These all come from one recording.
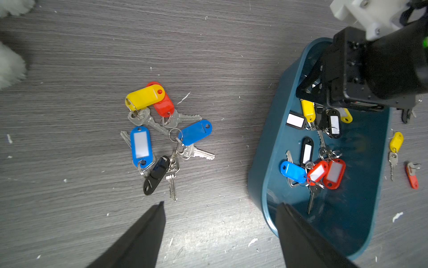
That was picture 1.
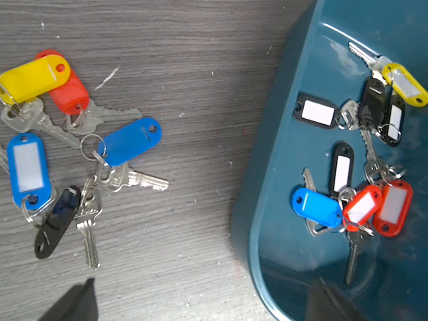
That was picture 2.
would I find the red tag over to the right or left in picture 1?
right

